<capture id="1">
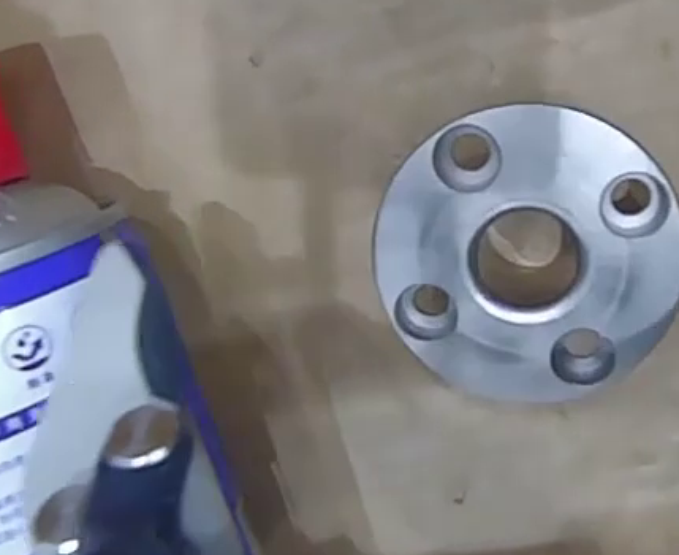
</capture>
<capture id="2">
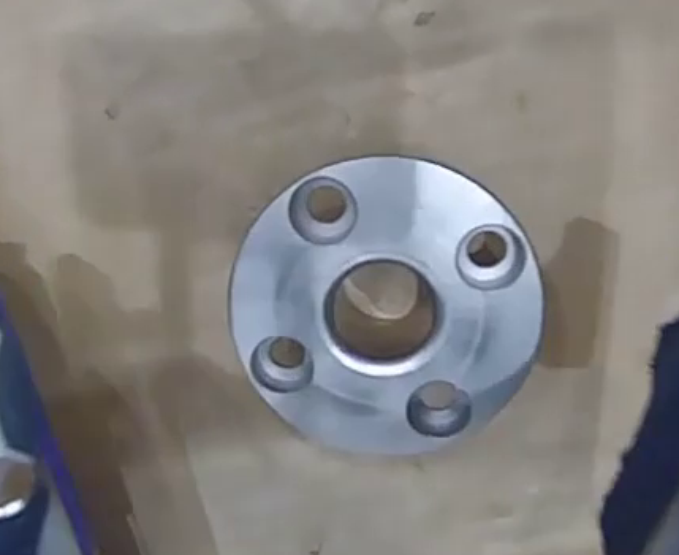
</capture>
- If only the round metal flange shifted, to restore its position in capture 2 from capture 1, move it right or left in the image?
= left
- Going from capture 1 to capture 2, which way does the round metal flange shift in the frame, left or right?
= left
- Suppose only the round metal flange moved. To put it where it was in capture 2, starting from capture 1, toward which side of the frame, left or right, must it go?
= left
